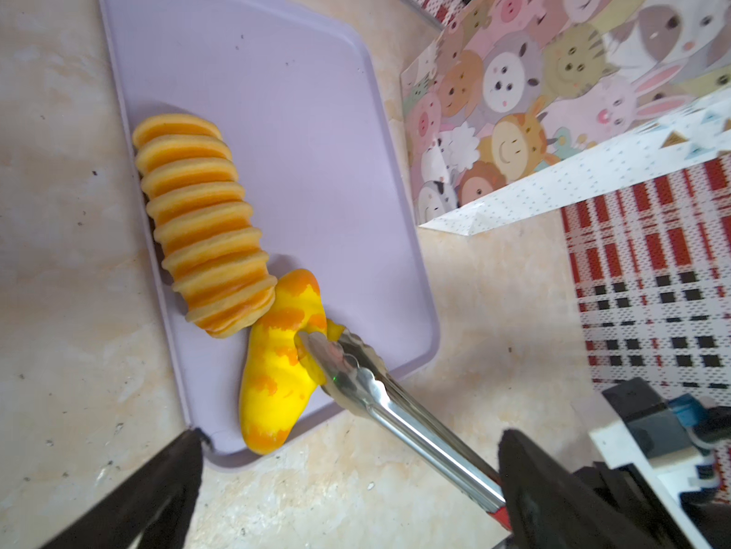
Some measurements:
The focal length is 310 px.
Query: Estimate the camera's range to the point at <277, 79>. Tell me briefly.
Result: About 30.1 centimetres.
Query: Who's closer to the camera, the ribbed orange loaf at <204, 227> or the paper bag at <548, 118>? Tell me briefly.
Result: I'd say the ribbed orange loaf.
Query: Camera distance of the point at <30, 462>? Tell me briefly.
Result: Approximately 16.0 centimetres.
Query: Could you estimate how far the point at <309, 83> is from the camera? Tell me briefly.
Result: I'd estimate 32.5 centimetres.
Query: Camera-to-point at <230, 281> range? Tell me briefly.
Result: Approximately 20.2 centimetres.
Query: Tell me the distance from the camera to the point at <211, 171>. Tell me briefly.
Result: The camera is 20.5 centimetres from the point at <211, 171>.
